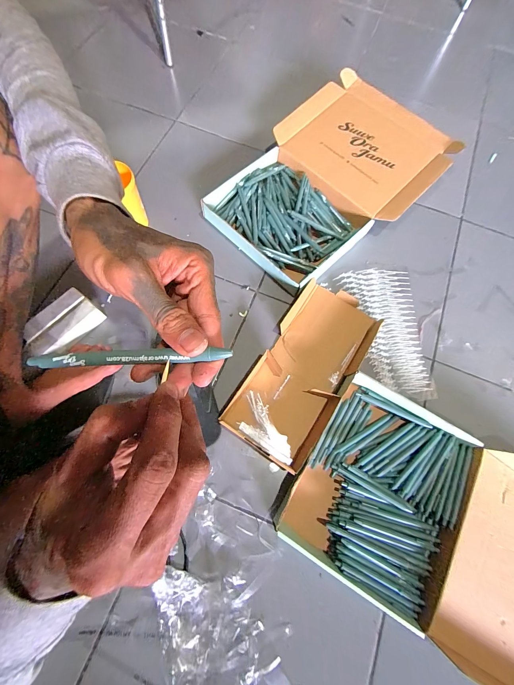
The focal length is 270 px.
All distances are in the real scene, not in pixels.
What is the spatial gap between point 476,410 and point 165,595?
626 mm

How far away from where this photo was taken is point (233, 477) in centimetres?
48.2

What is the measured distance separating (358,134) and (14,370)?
2.777 feet

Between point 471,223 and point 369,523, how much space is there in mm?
720

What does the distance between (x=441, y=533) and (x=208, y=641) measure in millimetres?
392

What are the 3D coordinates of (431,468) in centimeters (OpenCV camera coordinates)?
(31.1, 22.4, 47.8)

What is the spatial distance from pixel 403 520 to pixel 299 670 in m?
0.265

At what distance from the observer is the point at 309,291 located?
57.0 centimetres

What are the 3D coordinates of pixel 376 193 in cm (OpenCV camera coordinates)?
(27.0, -33.9, 61.1)

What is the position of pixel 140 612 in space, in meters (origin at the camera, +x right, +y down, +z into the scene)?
(-0.178, 0.414, 0.413)

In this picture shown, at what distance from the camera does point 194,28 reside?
850mm

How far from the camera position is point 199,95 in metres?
0.784

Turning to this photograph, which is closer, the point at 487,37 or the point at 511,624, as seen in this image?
the point at 511,624

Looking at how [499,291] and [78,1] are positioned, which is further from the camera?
[78,1]

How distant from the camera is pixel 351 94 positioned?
2.185 feet

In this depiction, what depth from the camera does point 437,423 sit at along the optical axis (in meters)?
0.488

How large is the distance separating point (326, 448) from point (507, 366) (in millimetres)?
432

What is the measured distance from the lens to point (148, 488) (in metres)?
0.124

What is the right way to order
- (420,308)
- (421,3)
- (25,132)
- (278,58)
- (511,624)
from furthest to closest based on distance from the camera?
(421,3) > (278,58) > (420,308) > (511,624) > (25,132)

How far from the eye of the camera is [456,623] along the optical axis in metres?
0.384

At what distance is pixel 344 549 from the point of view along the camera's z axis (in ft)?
1.370

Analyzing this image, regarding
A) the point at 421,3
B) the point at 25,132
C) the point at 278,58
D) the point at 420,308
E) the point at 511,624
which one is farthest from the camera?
the point at 421,3

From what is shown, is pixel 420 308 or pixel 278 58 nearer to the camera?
pixel 420 308
